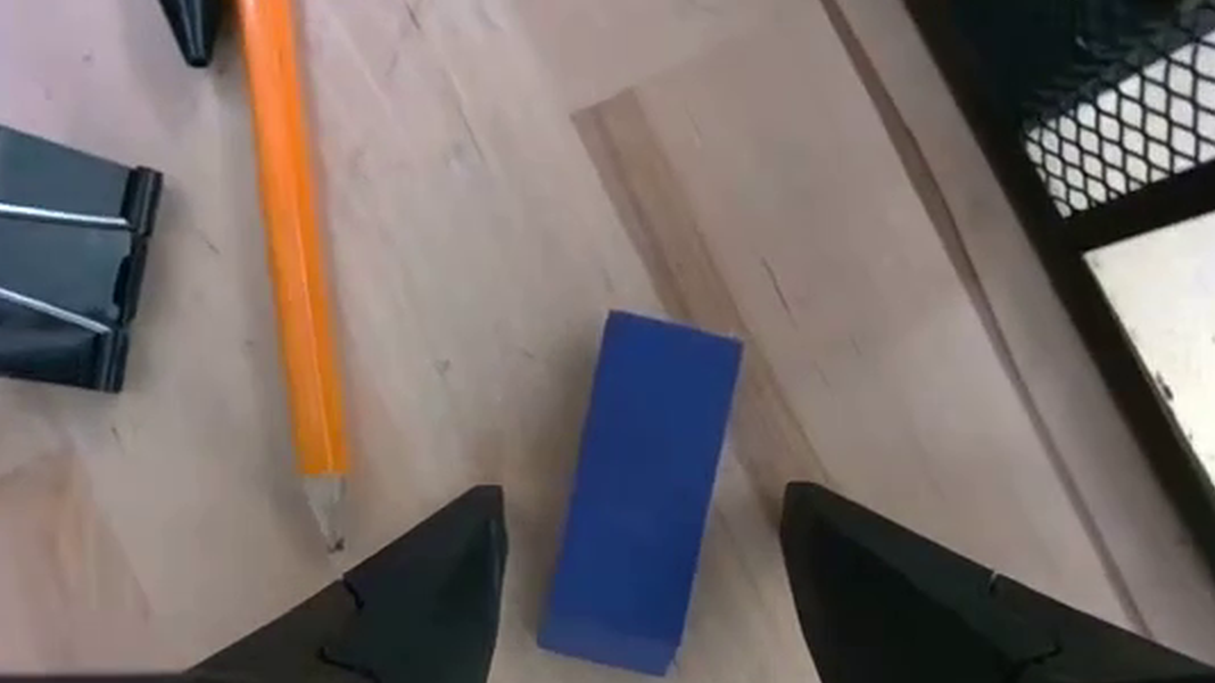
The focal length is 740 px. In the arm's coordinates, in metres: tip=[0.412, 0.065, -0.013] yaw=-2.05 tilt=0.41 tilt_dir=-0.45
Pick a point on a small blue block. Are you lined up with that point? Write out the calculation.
Small blue block: pixel (645, 492)
Spot straight below the gripper: (660, 526)
Error right in the picture ~ -0.003 m
Error up in the picture ~ 0.006 m
Picture right, in the arm's axes = (cos(yaw), sin(yaw)) = (cos(-2.05), sin(-2.05)) = (-0.461, -0.887)
Picture up, in the arm's axes = (-sin(yaw), cos(yaw)) = (0.887, -0.461)
Move = error right * picture right + error up * picture up = -0.003 * (-0.461, -0.887) + 0.006 * (0.887, -0.461) = (0.007, 0.000) m
Target = tip + move = (0.412, 0.065) + (0.007, 0.000) = (0.419, 0.065) m
Length of the move = sqrt(0.007**2 + 0.000**2) = 0.007 m
Lined up (within 0.02 m)? 0.007 < 0.02, so yes
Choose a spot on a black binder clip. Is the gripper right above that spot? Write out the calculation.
Black binder clip: pixel (48, 260)
Spot straight below the gripper: (660, 526)
Error right in the picture ~ -0.083 m
Error up in the picture ~ 0.036 m
Picture right, in the arm's axes = (cos(yaw), sin(yaw)) = (cos(-2.05), sin(-2.05)) = (-0.461, -0.887)
Picture up, in the arm's axes = (-sin(yaw), cos(yaw)) = (0.887, -0.461)
Move = error right * picture right + error up * picture up = -0.083 * (-0.461, -0.887) + 0.036 * (0.887, -0.461) = (0.070, 0.057) m
Target = tip + move = (0.412, 0.065) + (0.070, 0.057) = (0.482, 0.122) m
Length of the move = sqrt(0.070**2 + 0.057**2) = 0.090 m
Lined up (within 0.02 m)? 0.090 >= 0.02, so no
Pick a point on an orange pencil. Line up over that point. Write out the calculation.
Orange pencil: pixel (285, 262)
Spot straight below the gripper: (660, 526)
Error right in the picture ~ -0.053 m
Error up in the picture ~ 0.037 m
Picture right, in the arm's axes = (cos(yaw), sin(yaw)) = (cos(-2.05), sin(-2.05)) = (-0.461, -0.887)
Picture up, in the arm's axes = (-sin(yaw), cos(yaw)) = (0.887, -0.461)
Move = error right * picture right + error up * picture up = -0.053 * (-0.461, -0.887) + 0.037 * (0.887, -0.461) = (0.057, 0.030) m
Target = tip + move = (0.412, 0.065) + (0.057, 0.030) = (0.469, 0.095) m
Length of the move = sqrt(0.057**2 + 0.030**2) = 0.064 m
Already lined up (within 0.02 m)? 0.064 >= 0.02, so no
